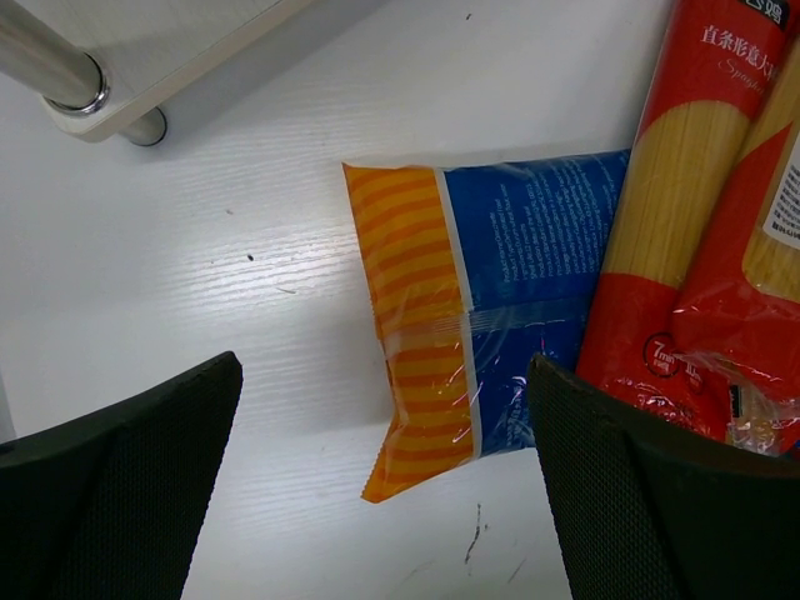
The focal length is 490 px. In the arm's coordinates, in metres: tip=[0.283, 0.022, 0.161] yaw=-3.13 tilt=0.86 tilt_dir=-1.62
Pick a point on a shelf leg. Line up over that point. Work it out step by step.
Shelf leg: pixel (55, 69)
Going straight down, the gripper lands at: (374, 329)
Offset right in the image: about -0.129 m
Offset up in the image: about 0.108 m
Image right, in the arm's axes = (cos(yaw), sin(yaw)) = (cos(-3.13), sin(-3.13)) = (-1.000, -0.012)
Image up, in the arm's axes = (-sin(yaw), cos(yaw)) = (0.012, -1.000)
Move = offset right * image right + offset up * image up = -0.129 * (-1.000, -0.012) + 0.108 * (0.012, -1.000) = (0.130, -0.106) m
New position = tip + move = (0.283, 0.022) + (0.130, -0.106) = (0.413, -0.084) m
Distance to move = sqrt(0.130^2 + (-0.106)^2) = 0.168 m
Lined up before the move (within 0.02 m)? 0.168 >= 0.02, so no
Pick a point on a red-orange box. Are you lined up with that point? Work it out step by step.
Red-orange box: pixel (686, 224)
Going straight down, the gripper lands at: (374, 329)
Offset right in the image: about 0.151 m
Offset up in the image: about 0.054 m
Image right, in the arm's axes = (cos(yaw), sin(yaw)) = (cos(-3.13), sin(-3.13)) = (-1.000, -0.012)
Image up, in the arm's axes = (-sin(yaw), cos(yaw)) = (0.012, -1.000)
Move = offset right * image right + offset up * image up = 0.151 * (-1.000, -0.012) + 0.054 * (0.012, -1.000) = (-0.150, -0.056) m
New position = tip + move = (0.283, 0.022) + (-0.150, -0.056) = (0.133, -0.034) m
Distance to move = sqrt((-0.150)^2 + (-0.056)^2) = 0.160 m
Lined up (within 0.02 m)? 0.160 >= 0.02, so no
